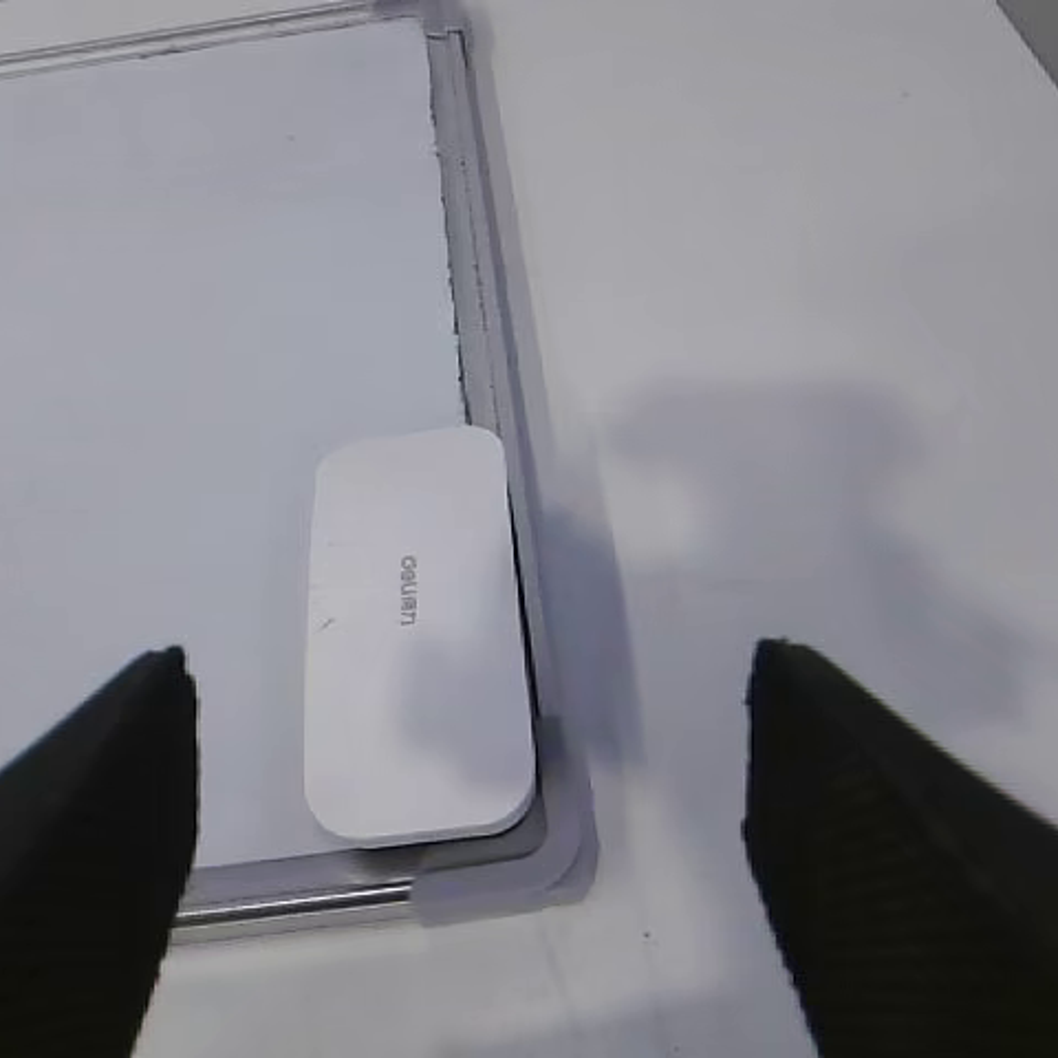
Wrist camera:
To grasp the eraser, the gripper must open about 2.4in.
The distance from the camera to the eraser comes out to 11.9in.
